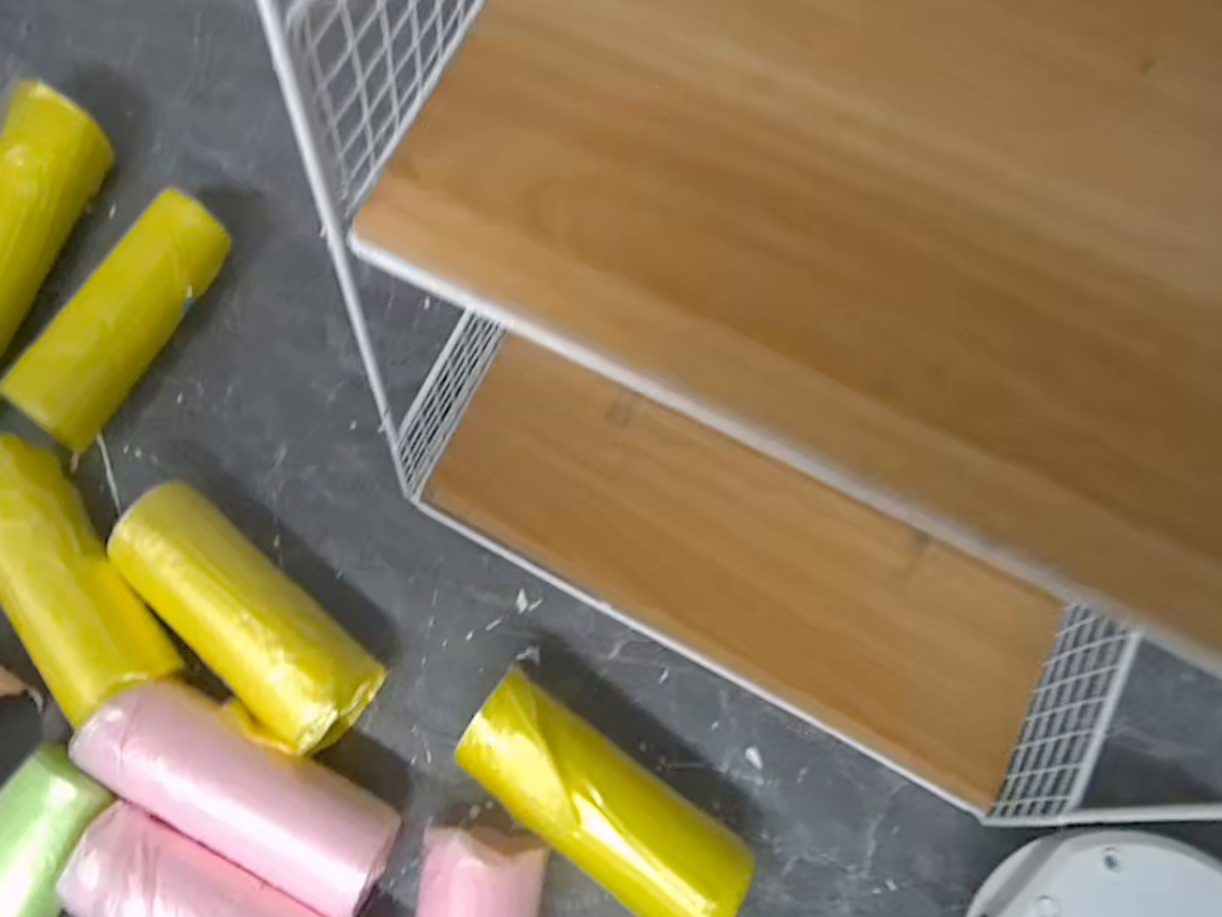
the yellow roll at (560, 776) aperture needed (inches) ... 1.8
longest extent of the yellow roll at (560, 776) (inches) ... 5.0
the pink roll at (292, 819) long side (inches) ... 5.4
